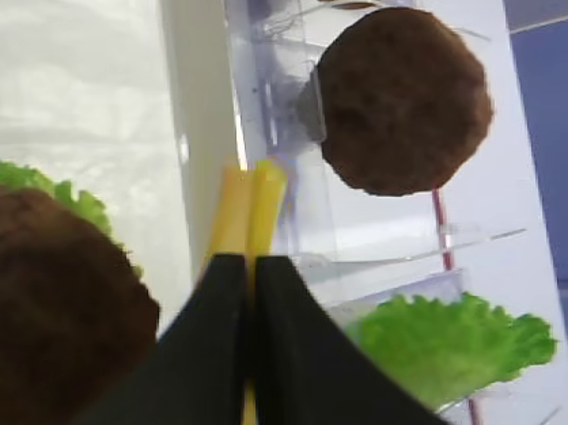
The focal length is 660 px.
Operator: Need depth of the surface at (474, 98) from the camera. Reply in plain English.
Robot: I'd estimate 28.4 centimeters.
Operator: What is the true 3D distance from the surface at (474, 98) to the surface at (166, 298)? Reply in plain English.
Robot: Just about 15.2 centimeters.
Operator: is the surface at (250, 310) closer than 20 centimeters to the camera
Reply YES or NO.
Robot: YES
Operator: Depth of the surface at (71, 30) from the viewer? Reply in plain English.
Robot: Roughly 24.2 centimeters from the viewpoint.
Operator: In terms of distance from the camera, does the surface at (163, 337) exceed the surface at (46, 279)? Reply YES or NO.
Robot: NO
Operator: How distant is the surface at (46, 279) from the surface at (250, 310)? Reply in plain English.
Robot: They're about 8.8 centimeters apart.
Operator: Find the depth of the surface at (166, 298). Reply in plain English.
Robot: About 26.3 centimeters from the camera.
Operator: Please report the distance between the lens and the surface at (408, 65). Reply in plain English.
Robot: About 29.9 centimeters from the camera.
